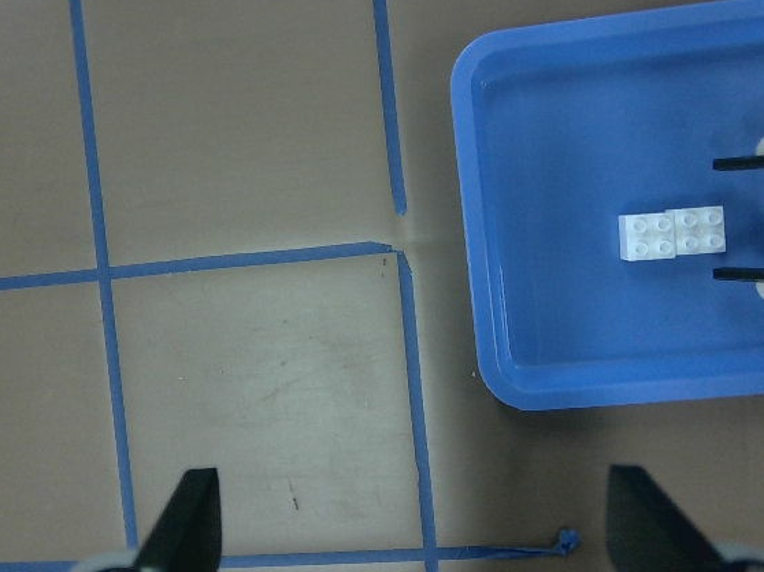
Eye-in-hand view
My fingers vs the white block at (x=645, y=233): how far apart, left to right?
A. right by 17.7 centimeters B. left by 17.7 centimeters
A.
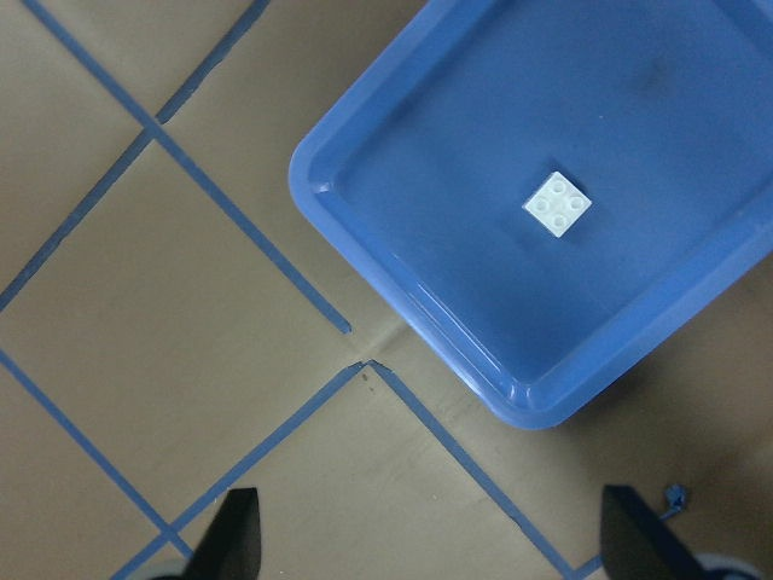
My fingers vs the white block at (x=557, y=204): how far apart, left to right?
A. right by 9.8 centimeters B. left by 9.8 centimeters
A.
